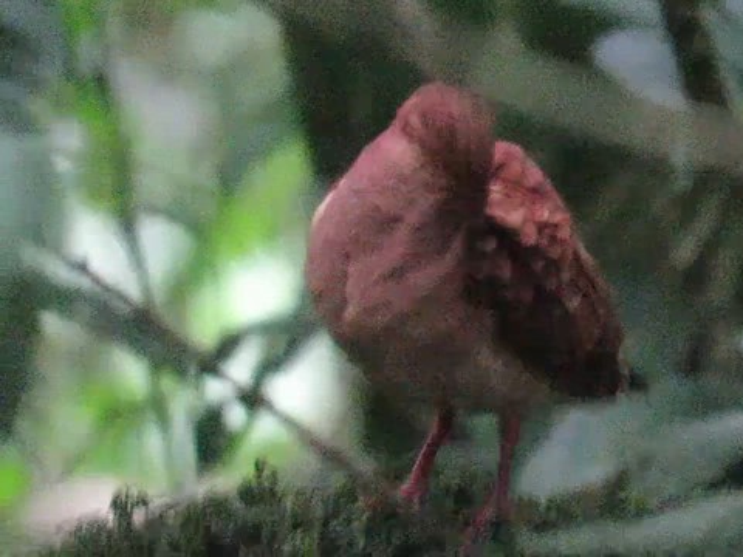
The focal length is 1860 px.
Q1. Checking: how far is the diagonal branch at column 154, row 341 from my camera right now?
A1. I'd say 0.827 m.

